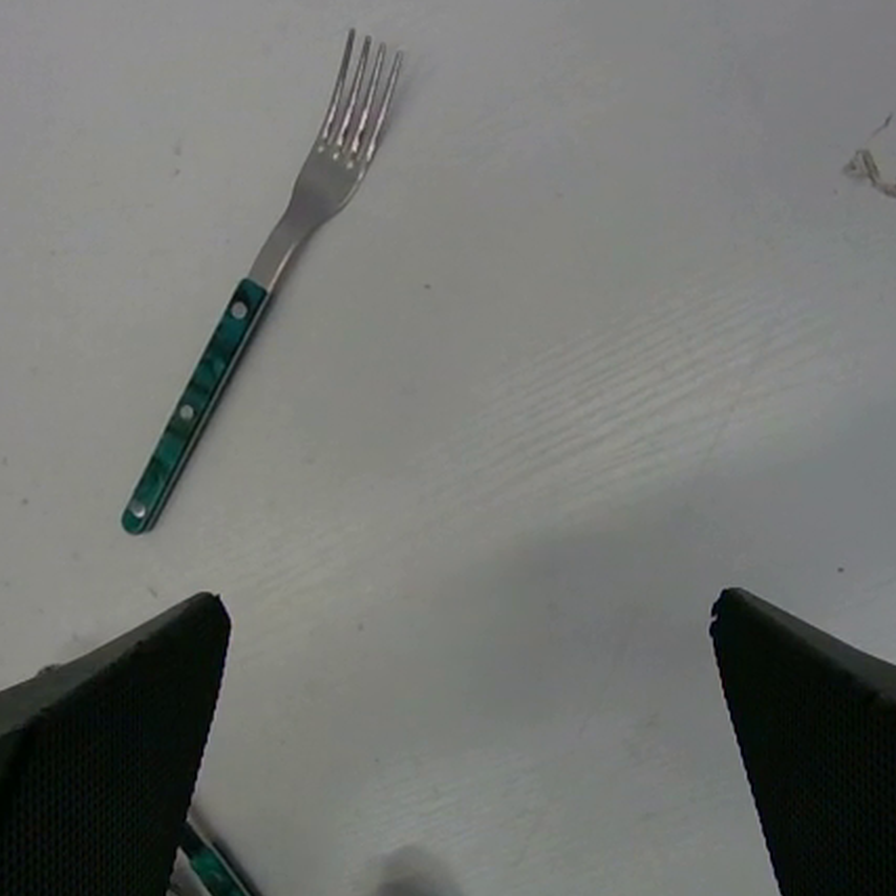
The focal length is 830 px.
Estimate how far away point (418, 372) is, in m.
0.318
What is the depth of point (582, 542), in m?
0.306
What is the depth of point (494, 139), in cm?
31.0
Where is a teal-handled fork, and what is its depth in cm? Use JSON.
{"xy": [332, 171], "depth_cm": 32.2}
